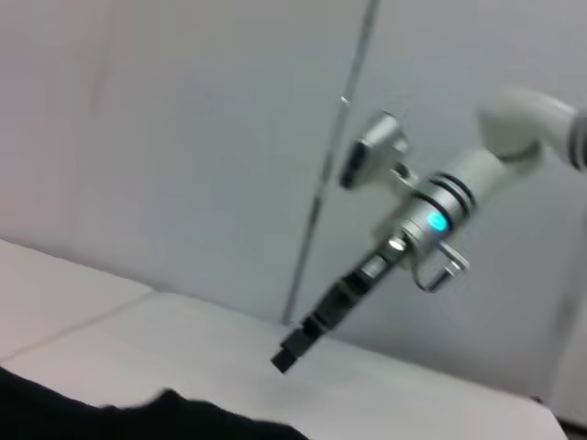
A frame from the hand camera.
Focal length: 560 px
Question: how far between point <315, 144> and point <358, 44>
I need it in cm. Digits only.
Answer: 14.5

Question: Q: distance between point <84, 126> and point <181, 390>? I need it in cm. Digits only.
Answer: 47.5

Question: camera to point <341, 36> distance pls
I need it in cm. Digits only.
Answer: 76.6

Question: how far behind point <181, 390>, depth-wise, is point <358, 44>? I need it in cm. Digits only.
Answer: 21.3

Question: Depth to point <525, 359>, please. I need it in cm. Digits only.
Answer: 77.0

